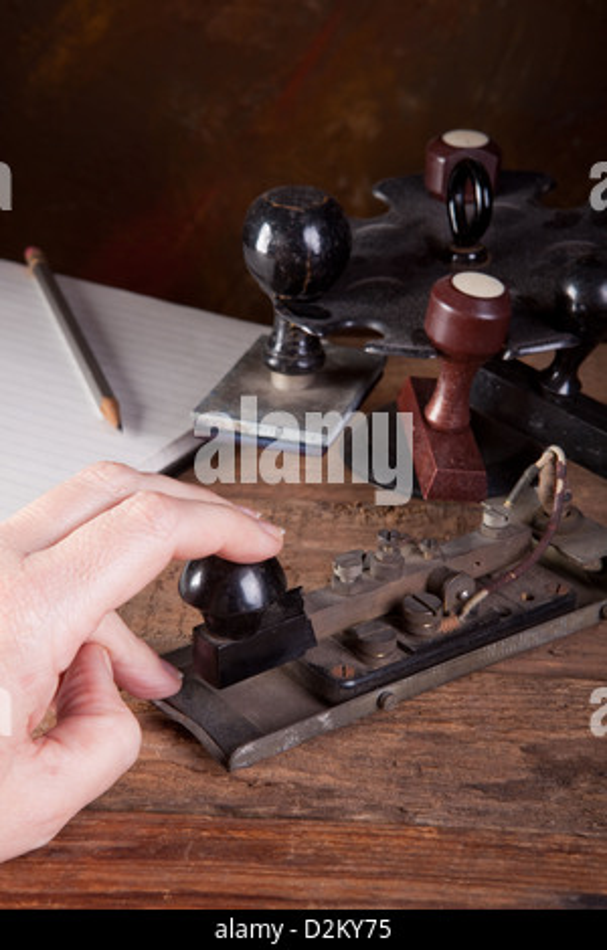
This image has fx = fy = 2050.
Estimate the true distance between the black ball knob stamp at pixel (x=296, y=269) and the pencil at pixel (x=73, y=336). No need to be exact.
13 centimetres.
